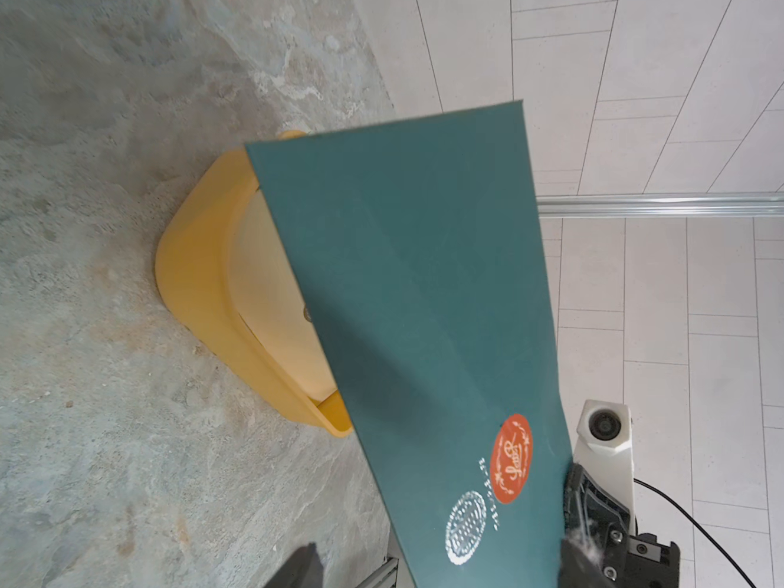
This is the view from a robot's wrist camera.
Question: A hand reaching in from which edge of the photo is less likely to knock the mustard-yellow storage box at 196,269, left or right?
Answer: right

Question: Left or right: which direction should I push the mustard-yellow storage box at 196,269 to widen its gap from the photo's centre line?
Answer: left

